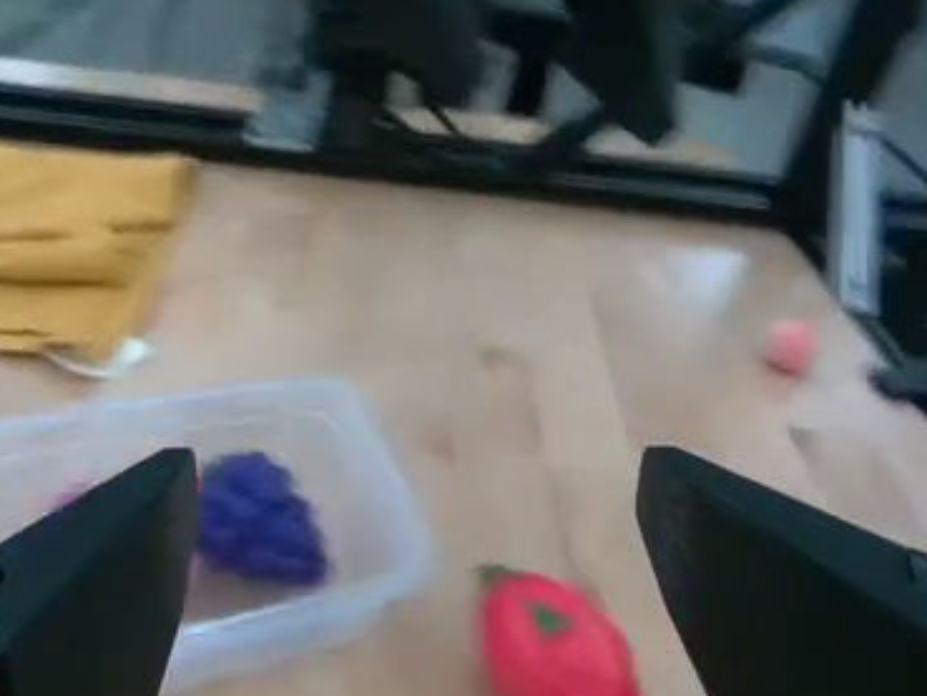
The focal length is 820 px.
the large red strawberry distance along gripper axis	5.1 in
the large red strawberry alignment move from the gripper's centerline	Right 2.4 in, down 5.5 in
